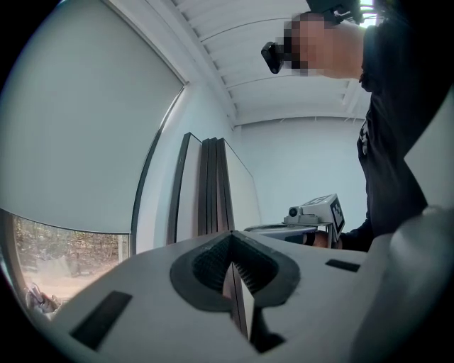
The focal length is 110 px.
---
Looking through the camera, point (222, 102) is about 135 cm away.
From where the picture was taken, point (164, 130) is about 79 cm away.
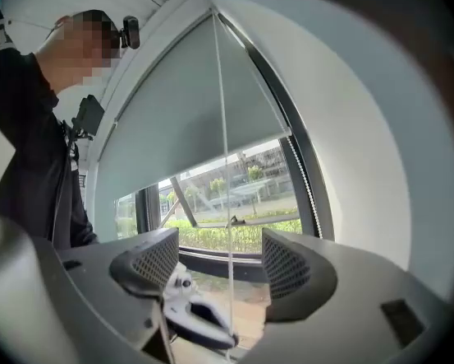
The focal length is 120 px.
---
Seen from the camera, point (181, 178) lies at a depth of 96 cm.
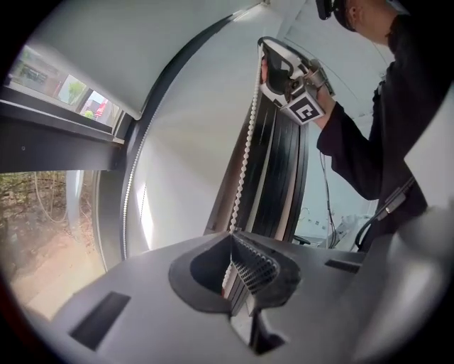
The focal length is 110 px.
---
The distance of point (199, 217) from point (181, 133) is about 23 cm.
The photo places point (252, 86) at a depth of 25 cm.
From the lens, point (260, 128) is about 33 cm away.
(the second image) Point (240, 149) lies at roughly 38 cm from the camera.
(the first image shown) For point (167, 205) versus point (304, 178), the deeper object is point (304, 178).
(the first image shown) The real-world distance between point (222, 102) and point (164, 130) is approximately 103 cm.
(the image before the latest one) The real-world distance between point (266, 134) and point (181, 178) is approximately 79 cm.
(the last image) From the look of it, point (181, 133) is 25 cm from the camera.
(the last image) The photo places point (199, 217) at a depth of 27 cm.
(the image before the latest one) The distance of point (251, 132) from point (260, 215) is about 50 cm.
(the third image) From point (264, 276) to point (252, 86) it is 41 cm.
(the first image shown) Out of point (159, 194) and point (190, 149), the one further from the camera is point (190, 149).
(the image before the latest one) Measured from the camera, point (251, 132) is 36 cm away.
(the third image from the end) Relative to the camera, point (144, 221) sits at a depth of 53 cm.
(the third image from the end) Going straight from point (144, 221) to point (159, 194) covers 20 cm.
